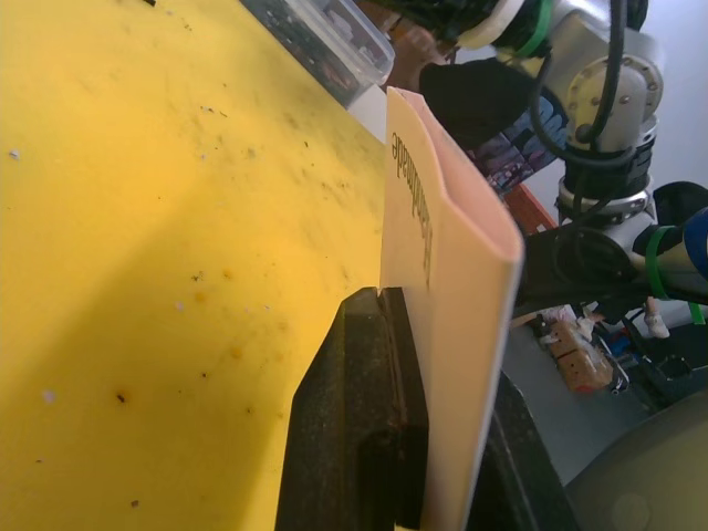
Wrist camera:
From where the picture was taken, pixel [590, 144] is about 0.32 m away.
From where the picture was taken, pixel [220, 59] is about 0.28 m away.
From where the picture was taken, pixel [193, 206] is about 0.19 m away.
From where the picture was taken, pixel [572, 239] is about 0.37 m away.
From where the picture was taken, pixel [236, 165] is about 0.23 m away.
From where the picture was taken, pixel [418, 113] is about 0.07 m away.
